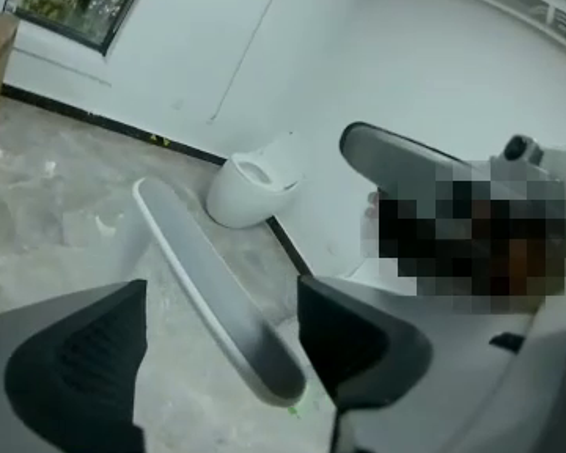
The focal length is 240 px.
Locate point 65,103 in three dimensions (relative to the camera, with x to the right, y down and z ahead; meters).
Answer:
(-1.324, -0.717, 0.922)

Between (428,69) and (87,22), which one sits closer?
(87,22)

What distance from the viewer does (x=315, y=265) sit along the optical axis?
188.8cm

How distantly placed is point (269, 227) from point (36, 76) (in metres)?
2.01

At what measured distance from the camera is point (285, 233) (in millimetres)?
1974

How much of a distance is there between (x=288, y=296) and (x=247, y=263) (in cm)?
35.3

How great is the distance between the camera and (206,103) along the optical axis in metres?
1.56

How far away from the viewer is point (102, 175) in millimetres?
1007

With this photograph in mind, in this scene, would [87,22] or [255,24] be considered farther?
[255,24]

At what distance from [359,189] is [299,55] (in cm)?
119.5

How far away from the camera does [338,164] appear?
180.1 centimetres

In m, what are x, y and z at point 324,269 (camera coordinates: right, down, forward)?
(0.310, 0.321, 1.850)

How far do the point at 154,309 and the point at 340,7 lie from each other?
2.49m

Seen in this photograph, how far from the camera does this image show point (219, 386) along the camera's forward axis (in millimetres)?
883

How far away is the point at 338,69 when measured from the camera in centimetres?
176.3

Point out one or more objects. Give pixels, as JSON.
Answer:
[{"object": "handle", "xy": [197, 271]}]

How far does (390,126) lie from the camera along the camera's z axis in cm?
161.2

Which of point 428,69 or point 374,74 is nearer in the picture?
point 428,69
